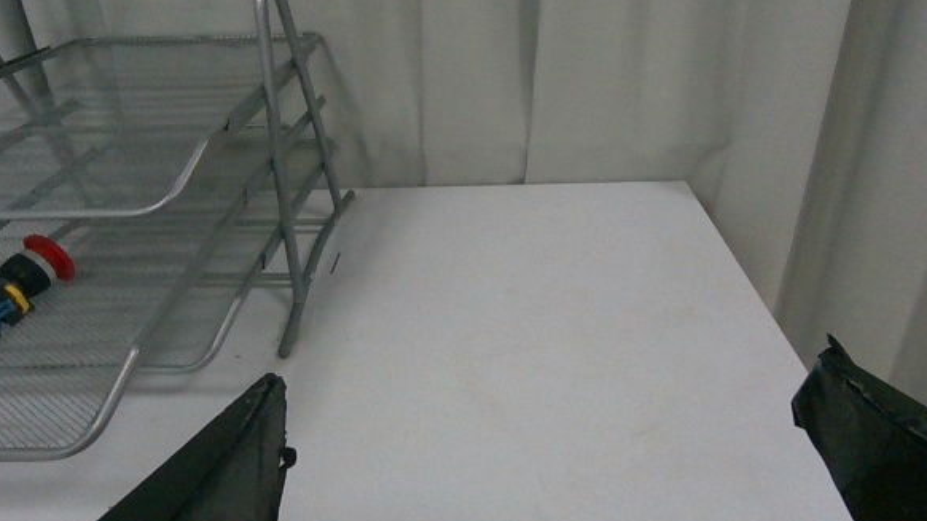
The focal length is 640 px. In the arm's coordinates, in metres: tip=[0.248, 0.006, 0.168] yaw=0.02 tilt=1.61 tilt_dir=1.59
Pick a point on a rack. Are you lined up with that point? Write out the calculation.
Rack: pixel (269, 131)
Going straight down, the gripper lands: below the picture
Gap right in the picture ≈ -0.159 m
Gap up in the picture ≈ 0.375 m
Picture right, in the arm's axes = (cos(yaw), sin(yaw)) = (cos(0.02), sin(0.02)) = (1.000, 0.020)
Picture up, in the arm's axes = (-sin(yaw), cos(yaw)) = (-0.020, 1.000)
Move = gap right · picture right + gap up · picture up = -0.159 · (1.000, 0.020) + 0.375 · (-0.020, 1.000) = (-0.167, 0.372) m
New position = tip + move = (0.248, 0.006) + (-0.167, 0.372) = (0.081, 0.378) m
Distance to move = √((-0.167)² + 0.372²) = 0.408 m
Lined up (within 0.02 m)? 0.408 ≥ 0.02, so no
